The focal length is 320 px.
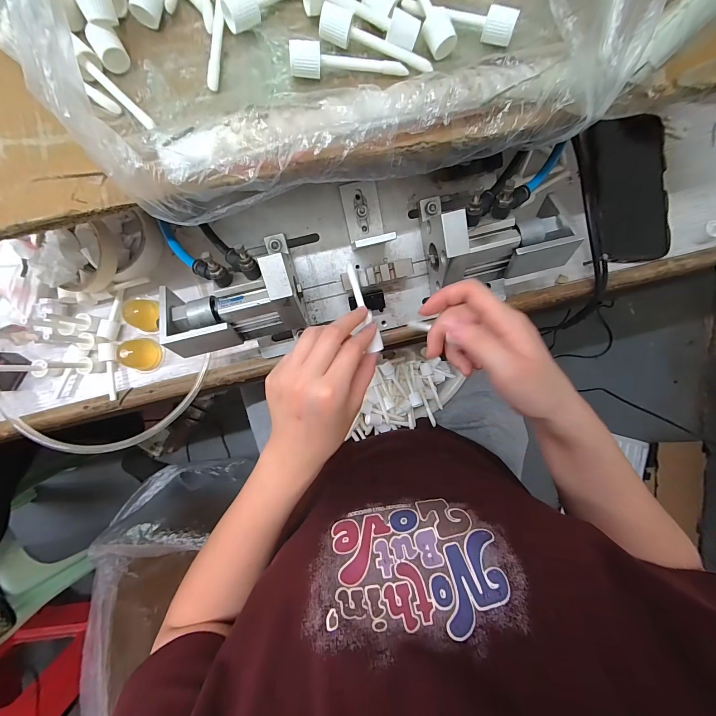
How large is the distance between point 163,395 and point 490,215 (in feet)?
1.28

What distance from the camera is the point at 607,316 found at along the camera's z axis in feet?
3.99

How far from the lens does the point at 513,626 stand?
0.570ft

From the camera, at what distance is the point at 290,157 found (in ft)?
0.68

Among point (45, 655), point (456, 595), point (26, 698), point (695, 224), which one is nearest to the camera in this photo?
point (456, 595)

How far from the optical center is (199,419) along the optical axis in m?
1.05

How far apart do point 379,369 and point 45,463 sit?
3.203 feet

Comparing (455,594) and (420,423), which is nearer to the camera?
(455,594)

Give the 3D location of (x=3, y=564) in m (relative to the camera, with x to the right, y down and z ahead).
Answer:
(-0.735, 0.428, 0.654)

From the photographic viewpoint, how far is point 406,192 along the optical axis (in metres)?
0.31

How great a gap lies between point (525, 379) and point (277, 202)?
0.27m

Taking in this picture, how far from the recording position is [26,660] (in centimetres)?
96.6

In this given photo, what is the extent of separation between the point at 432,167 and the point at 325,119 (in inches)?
3.42

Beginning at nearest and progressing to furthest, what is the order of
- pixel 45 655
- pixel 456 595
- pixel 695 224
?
1. pixel 456 595
2. pixel 695 224
3. pixel 45 655

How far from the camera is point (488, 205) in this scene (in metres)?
0.27

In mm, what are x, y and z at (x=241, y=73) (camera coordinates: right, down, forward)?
(-82, -202, 224)

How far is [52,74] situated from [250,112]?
0.331 feet

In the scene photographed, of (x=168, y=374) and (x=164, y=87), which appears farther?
(x=168, y=374)

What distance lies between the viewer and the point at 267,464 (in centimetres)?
26.3

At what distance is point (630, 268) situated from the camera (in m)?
0.37

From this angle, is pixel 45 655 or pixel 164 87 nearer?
pixel 164 87

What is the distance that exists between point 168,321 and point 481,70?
0.31 metres

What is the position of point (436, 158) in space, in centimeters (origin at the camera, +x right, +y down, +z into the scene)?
(5.9, -15.0, 23.7)
